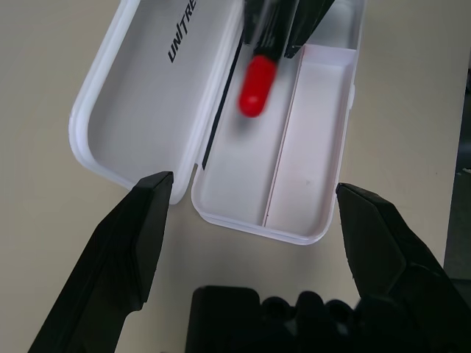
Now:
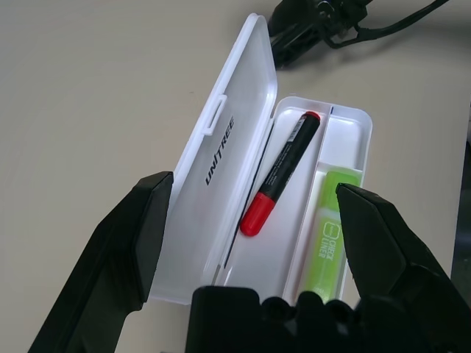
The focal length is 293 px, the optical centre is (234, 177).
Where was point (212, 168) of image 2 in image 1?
[176, 42]
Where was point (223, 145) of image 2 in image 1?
[188, 16]
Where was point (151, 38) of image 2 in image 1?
out of view
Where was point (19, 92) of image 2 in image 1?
out of view
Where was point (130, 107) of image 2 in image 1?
[83, 10]
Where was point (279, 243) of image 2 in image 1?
[263, 140]
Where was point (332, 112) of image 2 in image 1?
out of view
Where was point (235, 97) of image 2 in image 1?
out of view
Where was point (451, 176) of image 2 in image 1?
[457, 52]
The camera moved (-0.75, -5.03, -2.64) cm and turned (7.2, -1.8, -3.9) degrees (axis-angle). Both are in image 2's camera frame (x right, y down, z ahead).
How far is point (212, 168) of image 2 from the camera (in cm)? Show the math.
Same point in image 1: (176, 42)
Lens distortion: small
With the camera's turn undone = (176, 42) rotated by (-7.2, 1.8, 3.9) degrees = (196, 82)
Disparity in y = 82 - 168 = -86 px
Pixels from centre = 82 - 177 = -95 px
Depth = (focal length * move down - pixels from centre * move ahead) / disparity = (293 * (-5.03) - (-95) * (-2.64)) / (-86) = (-1473.79 - 250.8) / (-86) = -1724.59 / (-86) = 20.1 cm
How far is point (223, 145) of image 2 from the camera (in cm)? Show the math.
Same point in image 1: (188, 16)
Lens distortion: small
With the camera's turn undone = (188, 16) rotated by (-7.2, 1.8, 3.9) degrees = (209, 59)
Disparity in y = 59 - 145 = -86 px
Pixels from centre = 59 - 177 = -118 px
Depth = (focal length * move down - pixels from centre * move ahead) / disparity = (293 * (-5.03) - (-118) * (-2.64)) / (-86) = (-1473.79 - 311.52) / (-86) = -1785.31 / (-86) = 20.8 cm
